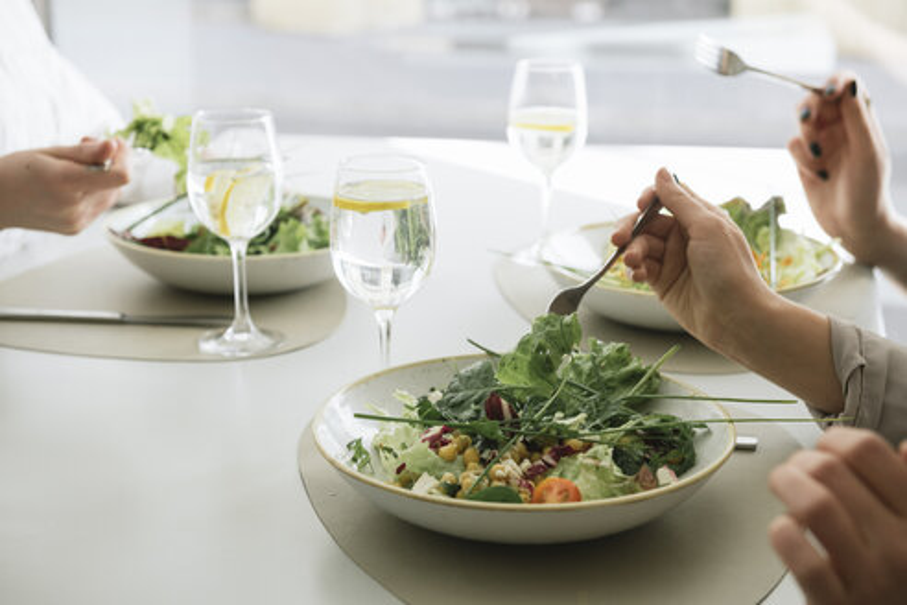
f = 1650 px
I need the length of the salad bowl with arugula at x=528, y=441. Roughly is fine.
Approximately 10 inches

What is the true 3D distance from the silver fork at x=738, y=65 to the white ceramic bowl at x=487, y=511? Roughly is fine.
Approximately 28 inches

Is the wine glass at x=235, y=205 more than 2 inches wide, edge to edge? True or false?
True

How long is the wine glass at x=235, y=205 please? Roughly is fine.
Approximately 7 inches

